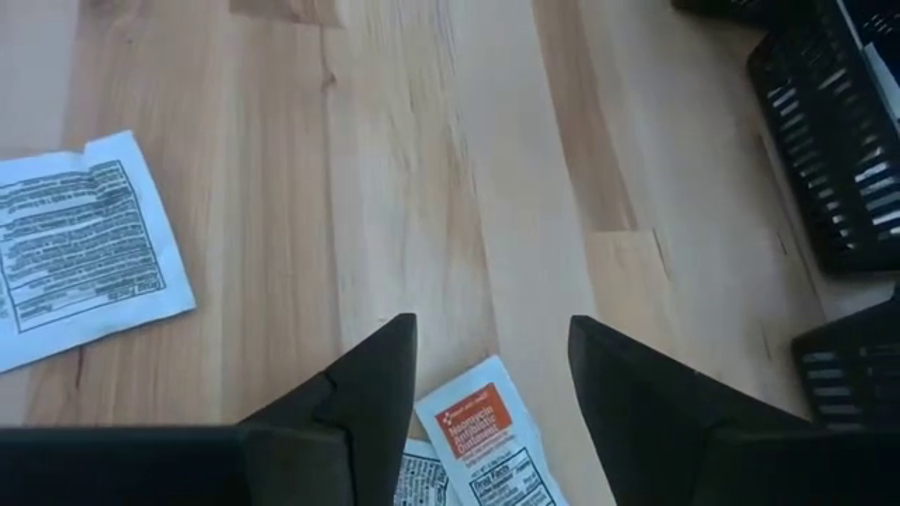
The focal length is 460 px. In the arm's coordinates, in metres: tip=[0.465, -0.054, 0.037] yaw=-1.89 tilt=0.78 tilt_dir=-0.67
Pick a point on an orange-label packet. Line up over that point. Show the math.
Orange-label packet: at (473, 413)
Where the gripper would land: (438, 357)
Gap right in the picture ~ 0.011 m
Gap up in the picture ~ -0.018 m
Picture right, in the arm's axes = (cos(yaw), sin(yaw)) = (cos(-1.89), sin(-1.89)) = (-0.314, -0.949)
Picture up, in the arm's axes = (-sin(yaw), cos(yaw)) = (0.949, -0.314)
Move = gap right * picture right + gap up * picture up = 0.011 * (-0.314, -0.949) + (-0.018) * (0.949, -0.314) = (-0.021, -0.005) m
New position = tip + move = (0.465, -0.054) + (-0.021, -0.005) = (0.444, -0.059) m
Distance to move = sqrt((-0.021)**2 + (-0.005)**2) = 0.022 m
Lined up before the move (within 0.02 m)? 0.022 >= 0.02, so no
